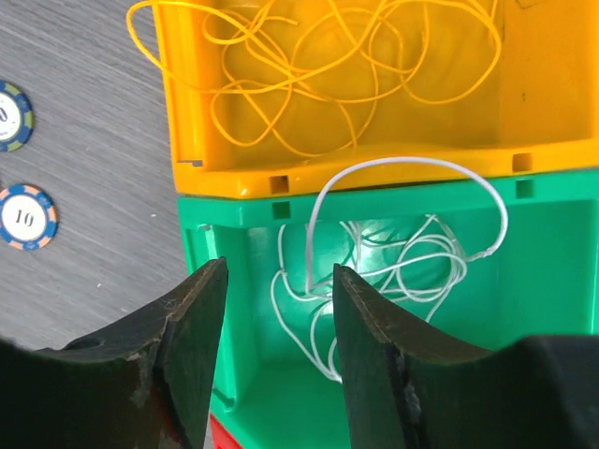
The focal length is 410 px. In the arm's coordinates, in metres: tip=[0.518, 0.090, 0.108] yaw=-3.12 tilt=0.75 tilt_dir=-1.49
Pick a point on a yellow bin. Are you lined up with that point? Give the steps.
Yellow bin: pixel (500, 94)
Going straight down, the gripper lands at: (288, 235)
Error right in the image ~ 0.110 m
Error up in the image ~ 0.077 m
Image right, in the arm's axes = (cos(yaw), sin(yaw)) = (cos(-3.12), sin(-3.12)) = (-1.000, -0.022)
Image up, in the arm's axes = (-sin(yaw), cos(yaw)) = (0.022, -1.000)
Move = error right * image right + error up * image up = 0.110 * (-1.000, -0.022) + 0.077 * (0.022, -1.000) = (-0.108, -0.079) m
New position = tip + move = (0.518, 0.090) + (-0.108, -0.079) = (0.410, 0.011) m
Distance to move = sqrt((-0.108)**2 + (-0.079)**2) = 0.134 m
Lined up (within 0.02 m)? 0.134 >= 0.02, so no
